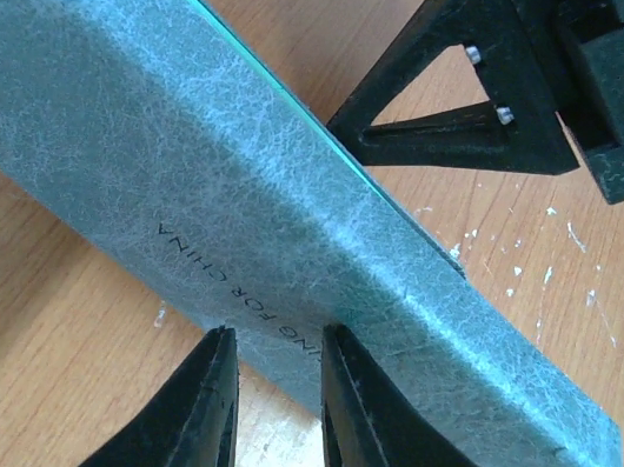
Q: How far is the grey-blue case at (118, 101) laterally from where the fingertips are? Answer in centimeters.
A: 2.7 centimeters to the left, roughly.
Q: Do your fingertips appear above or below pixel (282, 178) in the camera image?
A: The fingertips appear below pixel (282, 178) in the camera image.
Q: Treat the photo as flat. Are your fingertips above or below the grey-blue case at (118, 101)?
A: In the photo, the fingertips are below the grey-blue case at (118, 101).
